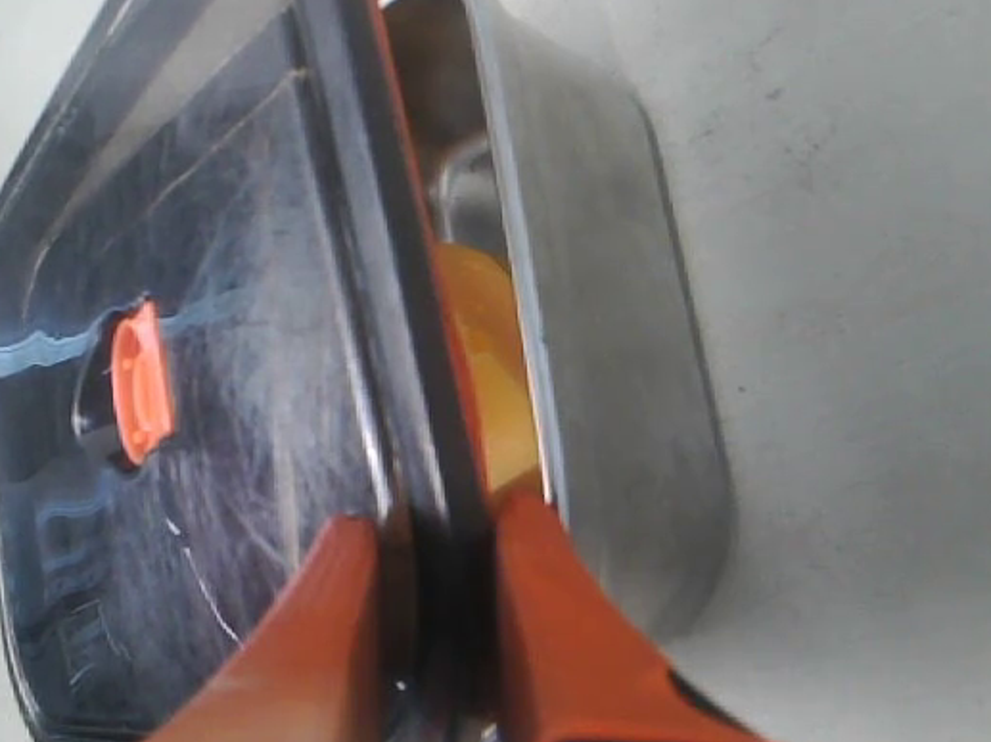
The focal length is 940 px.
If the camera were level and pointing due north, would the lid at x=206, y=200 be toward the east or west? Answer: west
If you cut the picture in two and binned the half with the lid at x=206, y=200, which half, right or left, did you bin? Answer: left
